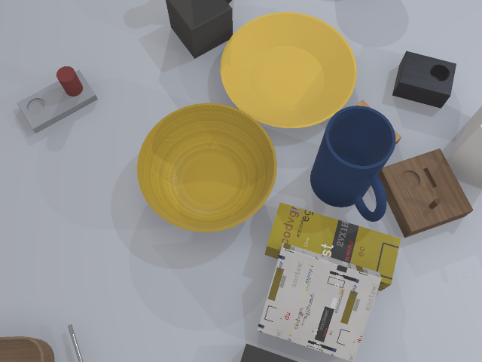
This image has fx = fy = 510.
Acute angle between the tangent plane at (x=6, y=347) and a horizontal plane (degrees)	0°
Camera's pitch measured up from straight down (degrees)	21°
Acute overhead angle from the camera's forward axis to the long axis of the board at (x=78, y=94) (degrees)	56°
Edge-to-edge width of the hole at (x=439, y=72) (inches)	1 inch
